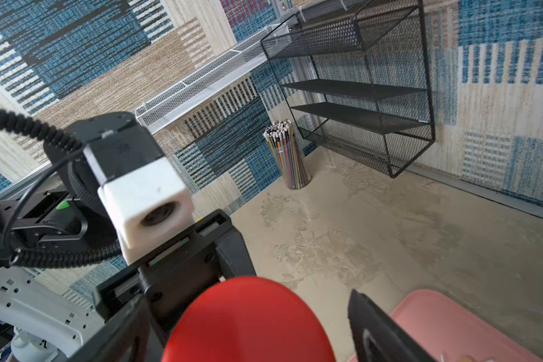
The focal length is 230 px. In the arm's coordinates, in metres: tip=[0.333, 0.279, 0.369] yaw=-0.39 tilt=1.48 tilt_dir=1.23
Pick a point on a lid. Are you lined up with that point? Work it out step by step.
Lid: pixel (245, 335)
Where the gripper would land, going straight down: (251, 310)
Gap right in the picture ≈ 0.000 m
Gap up in the picture ≈ -0.011 m
Picture right, in the arm's axes = (cos(yaw), sin(yaw)) = (cos(-0.39), sin(-0.39)) = (0.925, -0.380)
Picture up, in the arm's axes = (-sin(yaw), cos(yaw)) = (0.380, 0.925)
Move = gap right · picture right + gap up · picture up = 0.000 · (0.925, -0.380) + (-0.011) · (0.380, 0.925) = (-0.004, -0.010) m
Target = tip + move = (0.333, 0.279) + (-0.004, -0.010) = (0.329, 0.269) m
Distance to move = √((-0.004)² + (-0.010)²) = 0.011 m
Lined up (within 0.02 m)? 0.011 < 0.02, so yes
